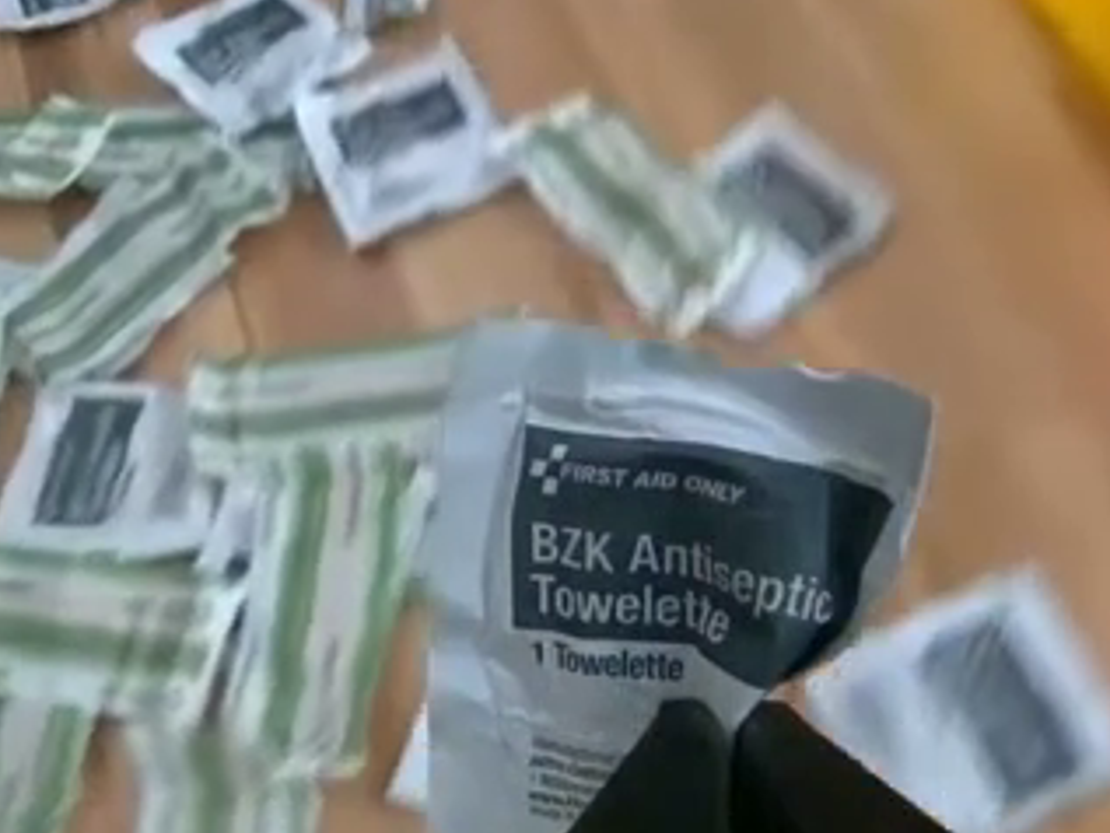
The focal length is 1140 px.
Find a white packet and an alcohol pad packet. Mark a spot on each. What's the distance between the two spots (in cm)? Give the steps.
White packet: at (674, 491), depth ≈ 10.8 cm
Alcohol pad packet: at (971, 705), depth ≈ 23.8 cm
Gap across the image ≈ 7.7 cm
Depth gap = 23.8 − 10.8 = 13.0 cm
Distance = √(gap across the image² + depth gap²) = √(7.7² + 13.0²) = 15.1 cm
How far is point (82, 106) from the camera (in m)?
0.33
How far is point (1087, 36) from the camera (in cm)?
29.5
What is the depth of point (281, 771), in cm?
23.7
